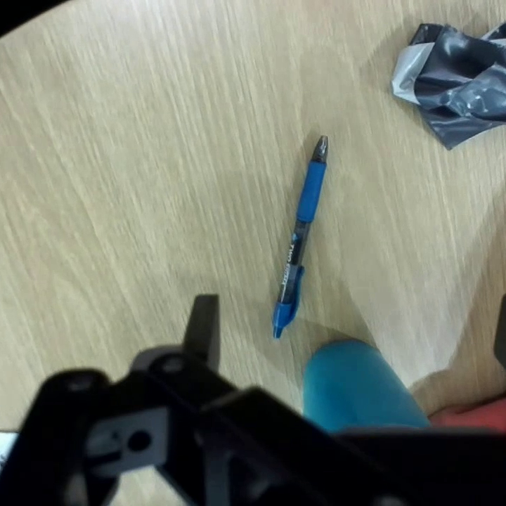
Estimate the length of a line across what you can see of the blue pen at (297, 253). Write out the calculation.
Real span ≈ 13.7 cm
Endpoints: (279, 338), (324, 136)
Apparent span = √((324 - 279)² + (338 - 136)²) = 207 px
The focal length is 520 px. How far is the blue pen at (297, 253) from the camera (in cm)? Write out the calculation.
Depth = focal length · real span / apparent span = 520 · 13.7 / 207 = 34.4 cm
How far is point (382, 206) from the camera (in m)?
0.335
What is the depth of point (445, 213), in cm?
34.0
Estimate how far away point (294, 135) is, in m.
0.314
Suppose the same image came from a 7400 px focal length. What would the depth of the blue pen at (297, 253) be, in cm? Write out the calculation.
Depth = focal length · real span / apparent span = 7400 · 13.7 / 207 = 489.8 cm
